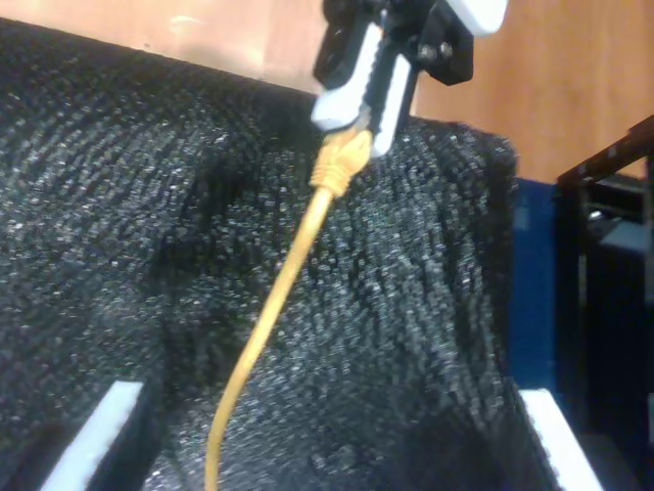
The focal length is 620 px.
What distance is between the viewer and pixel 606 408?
0.61 m

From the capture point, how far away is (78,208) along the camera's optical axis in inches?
18.91

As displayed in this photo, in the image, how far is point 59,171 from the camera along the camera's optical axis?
18.95 inches

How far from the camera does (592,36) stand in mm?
1641

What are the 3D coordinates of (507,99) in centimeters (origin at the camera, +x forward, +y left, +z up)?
(151.6, -41.9, 34.7)

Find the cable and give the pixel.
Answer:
(266, 328)

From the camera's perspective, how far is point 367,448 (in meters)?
0.51

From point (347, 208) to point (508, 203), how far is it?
0.538ft

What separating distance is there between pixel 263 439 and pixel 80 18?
0.44 meters

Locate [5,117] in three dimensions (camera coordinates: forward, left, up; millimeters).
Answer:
(477, 250, 96)

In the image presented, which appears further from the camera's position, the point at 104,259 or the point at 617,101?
the point at 617,101

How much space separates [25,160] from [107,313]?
132mm

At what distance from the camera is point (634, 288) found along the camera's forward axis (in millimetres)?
655

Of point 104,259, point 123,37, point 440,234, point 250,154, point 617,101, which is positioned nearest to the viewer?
point 104,259

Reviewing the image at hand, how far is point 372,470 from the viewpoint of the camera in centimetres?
51.2

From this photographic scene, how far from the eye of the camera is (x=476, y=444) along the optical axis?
1.787 ft

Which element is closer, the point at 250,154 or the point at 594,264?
the point at 250,154

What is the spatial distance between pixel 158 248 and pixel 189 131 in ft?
0.33
